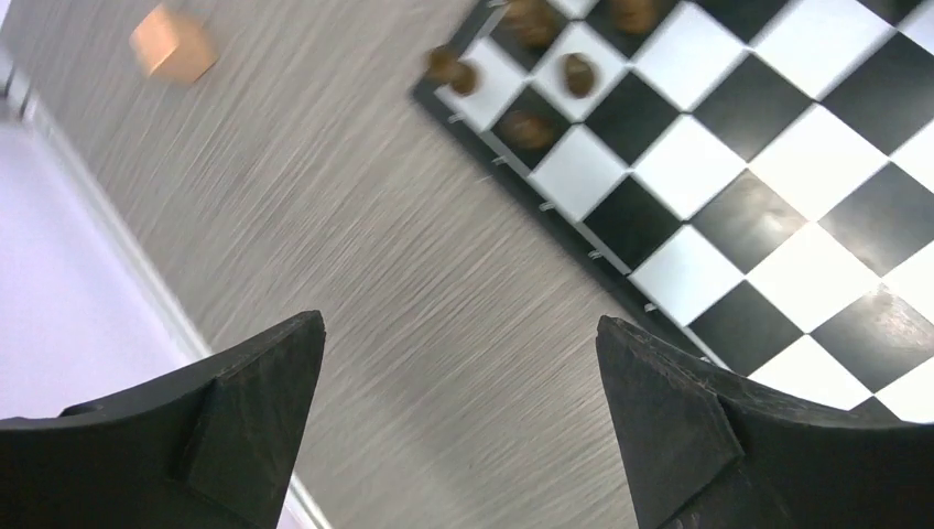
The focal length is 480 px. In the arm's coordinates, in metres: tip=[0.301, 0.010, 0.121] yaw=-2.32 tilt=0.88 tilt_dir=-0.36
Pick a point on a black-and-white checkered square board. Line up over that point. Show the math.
Black-and-white checkered square board: at (728, 186)
Going straight down, the gripper lands at: (542, 287)
Offset right in the picture ≈ 0.081 m
Offset up in the picture ≈ 0.047 m
Picture right, in the arm's axes = (cos(yaw), sin(yaw)) = (cos(-2.32), sin(-2.32)) = (-0.681, -0.732)
Picture up, in the arm's axes = (-sin(yaw), cos(yaw)) = (0.732, -0.681)
Move = offset right × picture right + offset up × picture up = 0.081 × (-0.681, -0.732) + 0.047 × (0.732, -0.681) = (-0.021, -0.091) m
Target = tip + move = (0.301, 0.010) + (-0.021, -0.091) = (0.280, -0.081) m
Distance to move = √((-0.021)² + (-0.091)²) = 0.093 m
Lined up before the move (within 0.02 m)? 0.093 ≥ 0.02, so no
